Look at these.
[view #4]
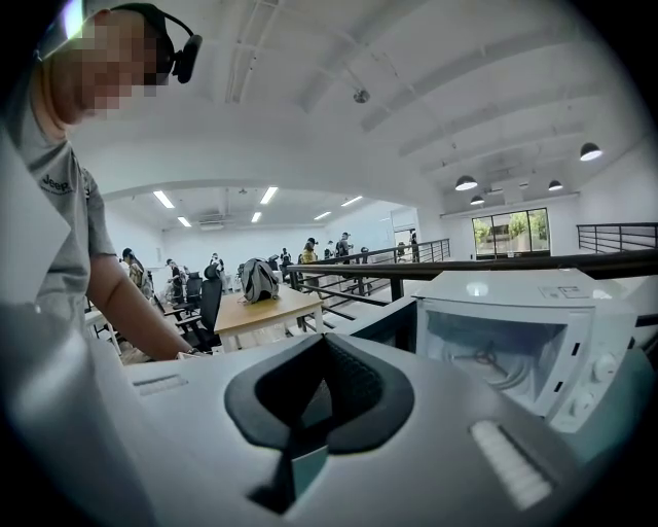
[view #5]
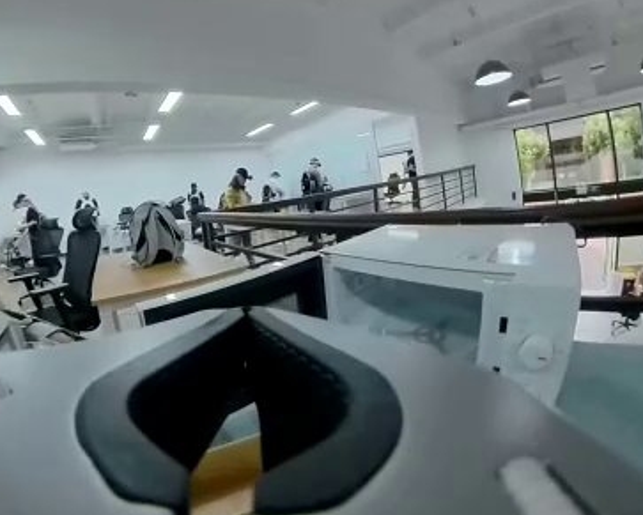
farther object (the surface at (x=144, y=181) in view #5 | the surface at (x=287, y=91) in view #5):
surface at (x=144, y=181) in view #5
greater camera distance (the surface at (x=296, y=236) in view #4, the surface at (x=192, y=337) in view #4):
surface at (x=296, y=236) in view #4
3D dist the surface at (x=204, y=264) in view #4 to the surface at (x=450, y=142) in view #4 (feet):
24.5
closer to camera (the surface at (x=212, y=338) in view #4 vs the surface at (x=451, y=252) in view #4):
surface at (x=212, y=338) in view #4
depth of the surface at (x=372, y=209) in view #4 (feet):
15.9
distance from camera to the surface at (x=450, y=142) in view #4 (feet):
8.8
